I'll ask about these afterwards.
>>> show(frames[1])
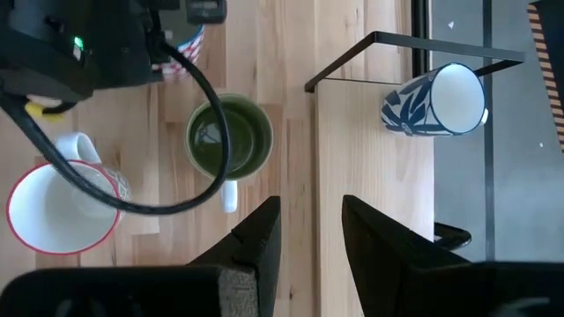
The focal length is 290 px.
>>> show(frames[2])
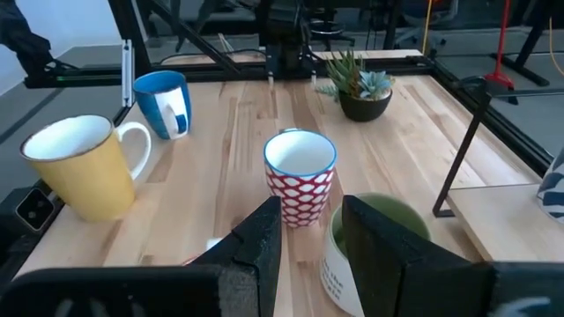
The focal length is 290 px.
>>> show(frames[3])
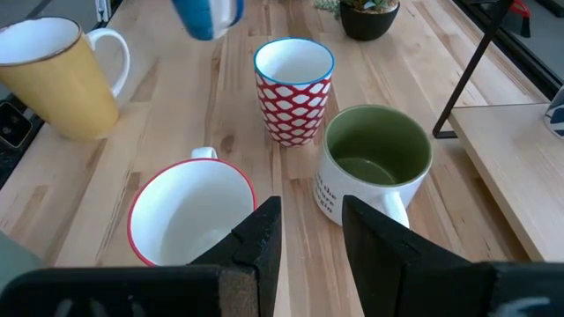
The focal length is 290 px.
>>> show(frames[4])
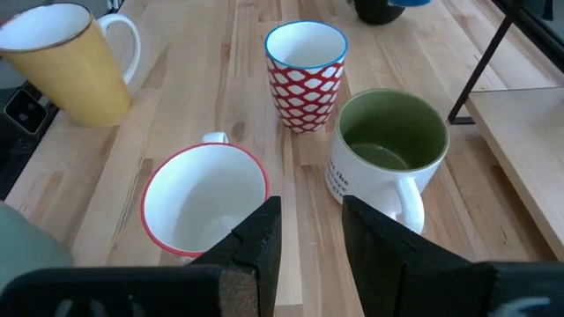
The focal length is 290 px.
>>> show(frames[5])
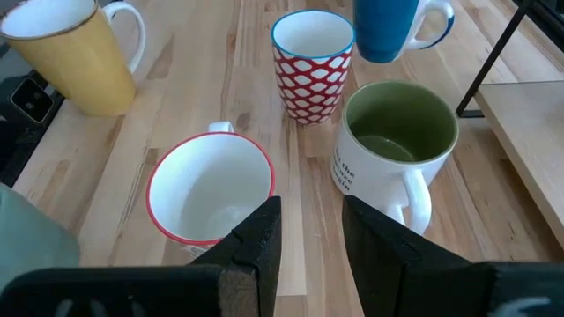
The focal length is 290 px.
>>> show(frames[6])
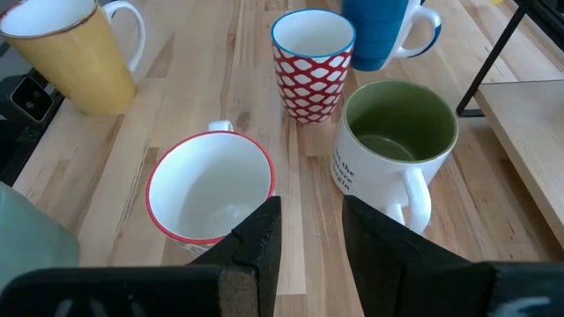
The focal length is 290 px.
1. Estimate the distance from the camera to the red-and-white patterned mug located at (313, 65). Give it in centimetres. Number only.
26.7
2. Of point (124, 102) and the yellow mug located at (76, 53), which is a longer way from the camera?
point (124, 102)
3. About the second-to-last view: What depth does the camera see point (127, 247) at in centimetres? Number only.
26.9
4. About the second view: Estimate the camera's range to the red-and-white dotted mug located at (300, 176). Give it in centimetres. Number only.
29.9
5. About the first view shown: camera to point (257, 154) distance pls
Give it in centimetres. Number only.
33.7
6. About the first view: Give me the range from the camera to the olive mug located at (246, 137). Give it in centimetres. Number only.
39.5
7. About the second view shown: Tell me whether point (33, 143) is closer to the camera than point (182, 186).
Yes
